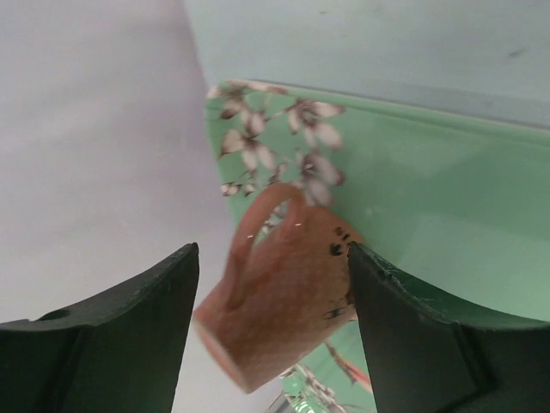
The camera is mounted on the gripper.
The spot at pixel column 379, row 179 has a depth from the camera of 15 cm.
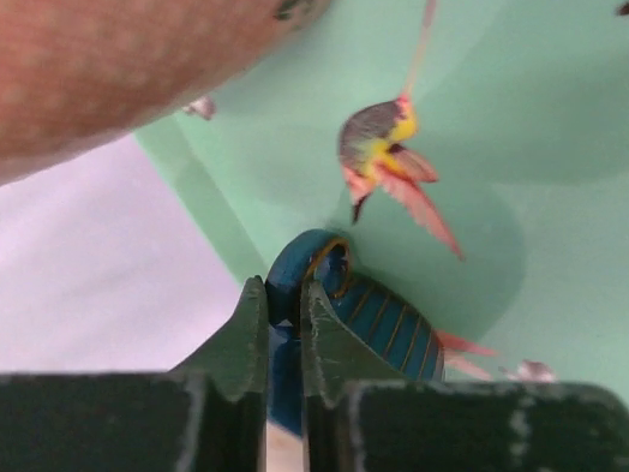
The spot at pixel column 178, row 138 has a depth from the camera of 19 cm.
